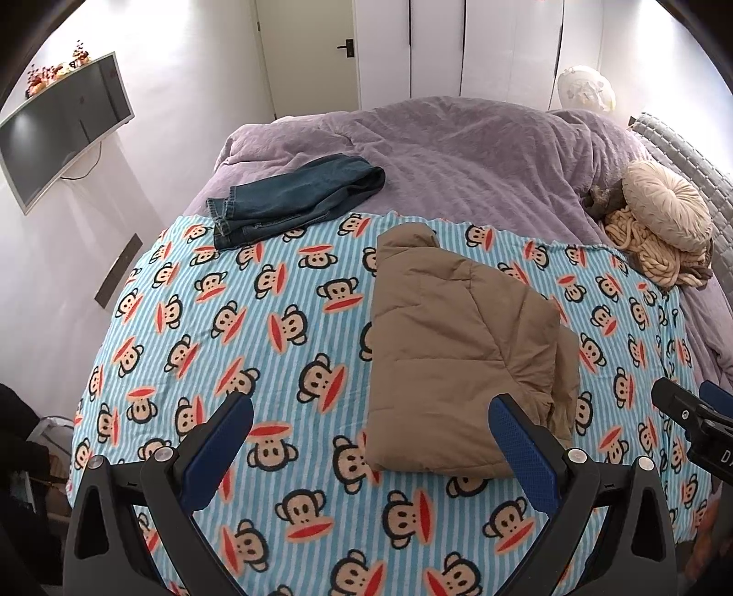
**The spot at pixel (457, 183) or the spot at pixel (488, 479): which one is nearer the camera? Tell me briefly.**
The spot at pixel (488, 479), I think.

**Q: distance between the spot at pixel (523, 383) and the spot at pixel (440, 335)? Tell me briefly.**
Best guess: 12.3 cm.

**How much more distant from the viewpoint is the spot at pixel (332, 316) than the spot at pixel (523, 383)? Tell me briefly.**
17.2 cm, approximately.

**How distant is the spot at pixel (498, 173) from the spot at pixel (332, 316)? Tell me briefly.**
Just about 73.0 cm.

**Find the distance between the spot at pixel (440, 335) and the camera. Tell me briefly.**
I'd say 33.3 cm.

